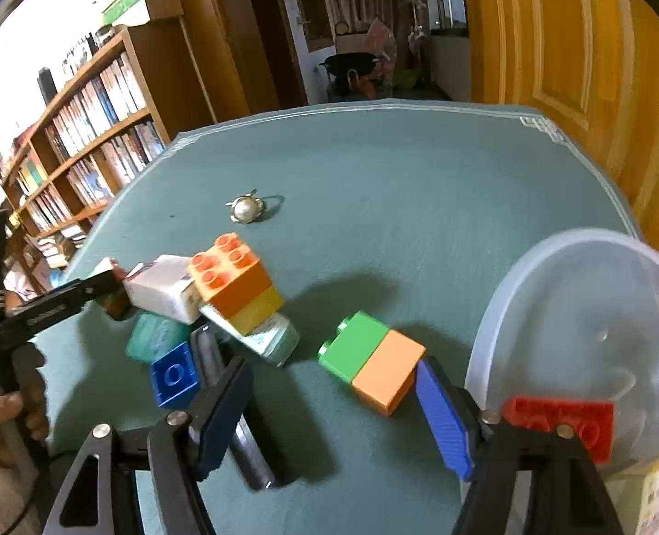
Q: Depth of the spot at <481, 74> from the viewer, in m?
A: Estimated at 0.619 meters.
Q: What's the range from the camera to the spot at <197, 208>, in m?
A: Its depth is about 0.288 meters.
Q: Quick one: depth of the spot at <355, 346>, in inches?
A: About 4.9 inches from the camera.
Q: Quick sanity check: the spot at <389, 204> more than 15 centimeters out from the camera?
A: yes
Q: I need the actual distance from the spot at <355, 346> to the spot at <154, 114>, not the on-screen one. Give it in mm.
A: Close to 801 millimeters.
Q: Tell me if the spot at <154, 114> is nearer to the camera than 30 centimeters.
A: no
